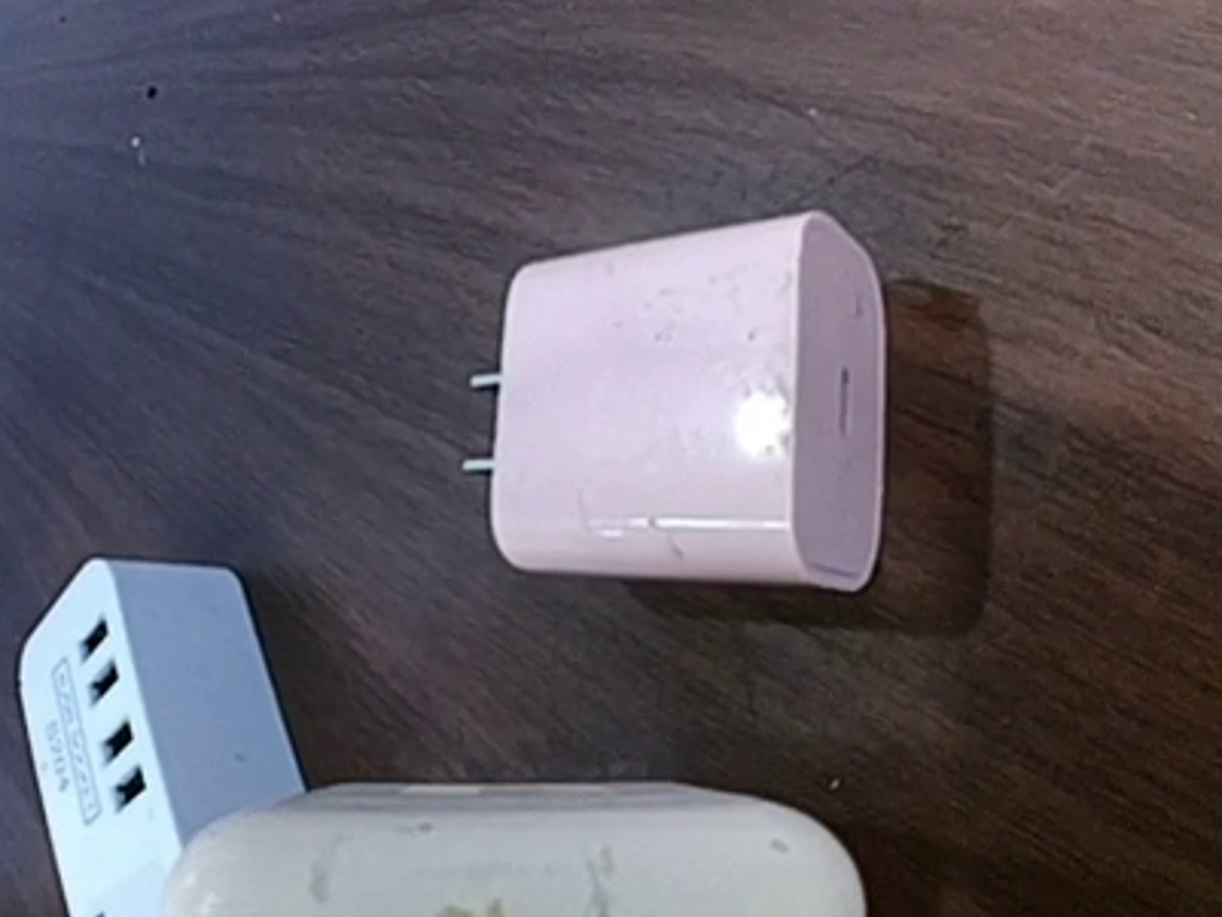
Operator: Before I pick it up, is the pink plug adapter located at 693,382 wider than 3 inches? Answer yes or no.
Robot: No.
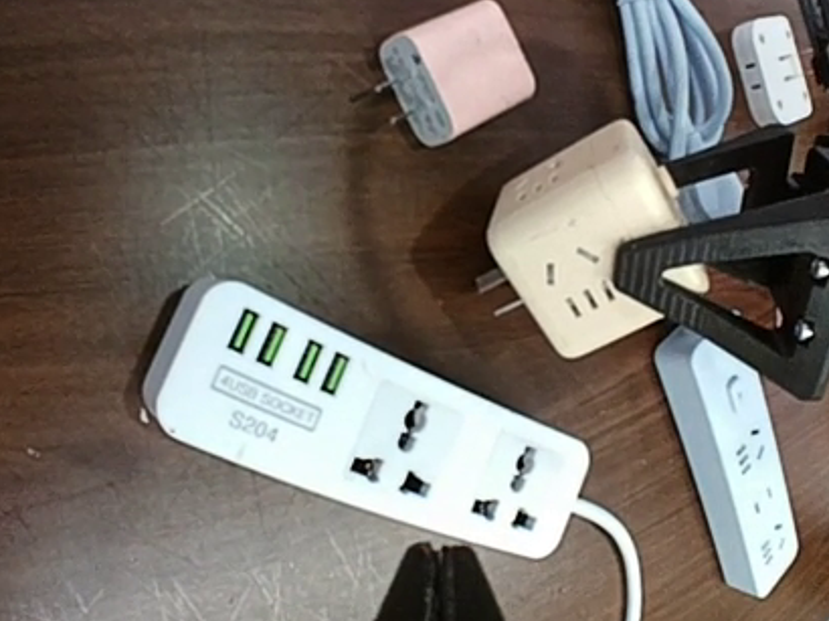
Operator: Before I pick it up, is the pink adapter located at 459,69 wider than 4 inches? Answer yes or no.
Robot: No.
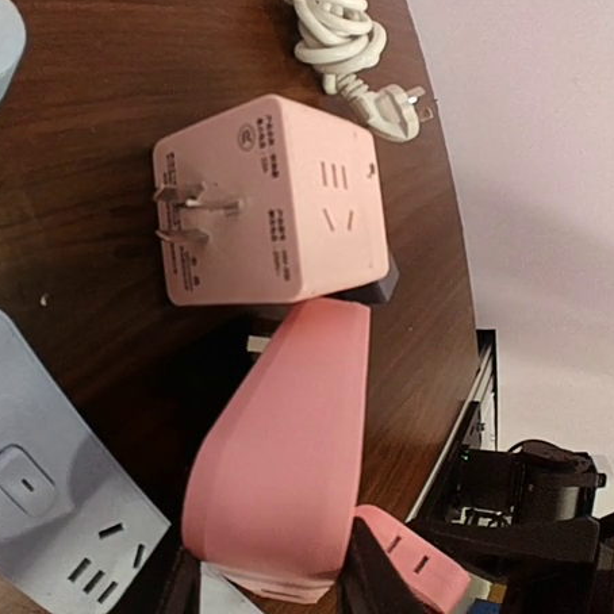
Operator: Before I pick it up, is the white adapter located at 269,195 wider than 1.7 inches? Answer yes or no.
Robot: Yes.
